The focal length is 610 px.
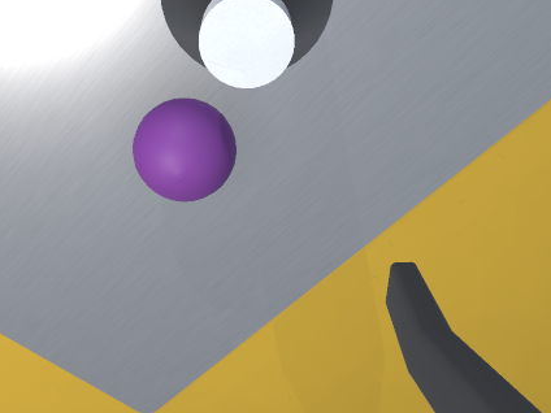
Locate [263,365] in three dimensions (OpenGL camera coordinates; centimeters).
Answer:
(-1.1, -14.2, -55.1)

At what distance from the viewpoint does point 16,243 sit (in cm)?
46.7

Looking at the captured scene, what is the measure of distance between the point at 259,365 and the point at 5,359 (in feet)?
0.74

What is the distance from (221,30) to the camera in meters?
0.19

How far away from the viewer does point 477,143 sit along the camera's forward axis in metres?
0.44

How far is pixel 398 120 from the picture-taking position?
423 millimetres

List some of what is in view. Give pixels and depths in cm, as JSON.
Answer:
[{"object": "ball", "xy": [185, 150], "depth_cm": 35.9}]

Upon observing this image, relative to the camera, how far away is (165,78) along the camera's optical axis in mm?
400

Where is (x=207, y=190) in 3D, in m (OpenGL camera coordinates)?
(-0.043, 0.010, -0.379)

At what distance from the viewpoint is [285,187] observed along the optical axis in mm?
449

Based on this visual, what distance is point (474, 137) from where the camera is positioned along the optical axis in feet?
1.42

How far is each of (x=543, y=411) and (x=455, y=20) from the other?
396mm

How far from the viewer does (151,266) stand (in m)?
0.48
